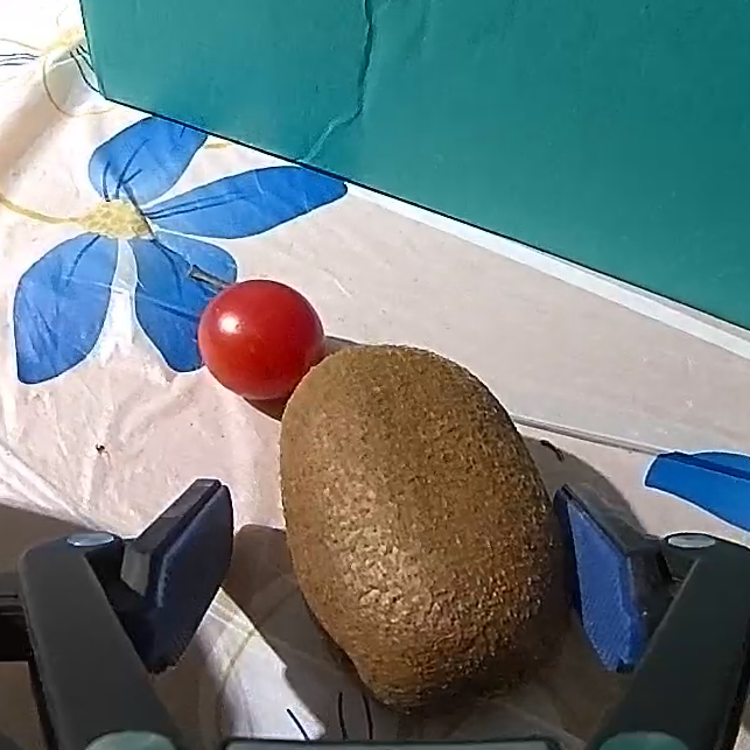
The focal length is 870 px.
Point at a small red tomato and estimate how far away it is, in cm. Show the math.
Position in the image: (261, 336)
Edge pixels: (219, 381), (298, 292)
Size in the image = √((298 - 219)² + (381 - 292)²) = 119 px
Actual size ≈ 2.5 cm
Distance from the camera = focal length × actual size / size in the image = 870 × 2.5 / 119 = 18.3 cm
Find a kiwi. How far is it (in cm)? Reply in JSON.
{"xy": [423, 541], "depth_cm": 12.9}
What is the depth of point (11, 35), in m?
0.309
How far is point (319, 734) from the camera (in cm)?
13.9
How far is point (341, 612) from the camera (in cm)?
13.0
